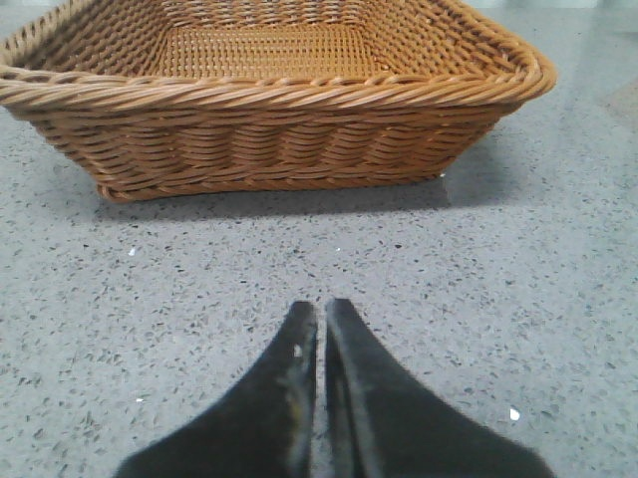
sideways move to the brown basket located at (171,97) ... left 0.052 metres
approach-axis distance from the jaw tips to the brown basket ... 0.085 metres
